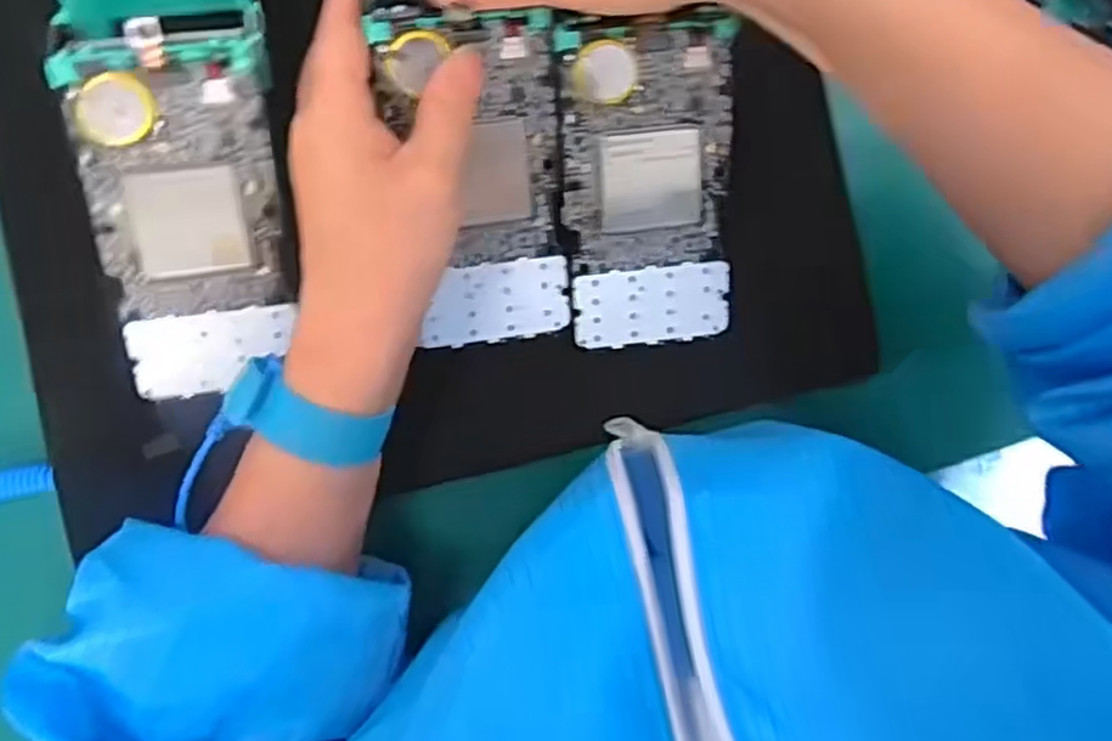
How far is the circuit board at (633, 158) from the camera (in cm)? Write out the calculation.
Edge pixels: (644, 18), (657, 346)
Physical size ≈ 13.3 cm
Size in pixels = √((657 − 644)² + (346 − 18)²) = 328 px
Focal length ≈ 830 px
Depth = focal length × physical size / size in pixels = 830 × 13.3 / 328 = 33.7 cm
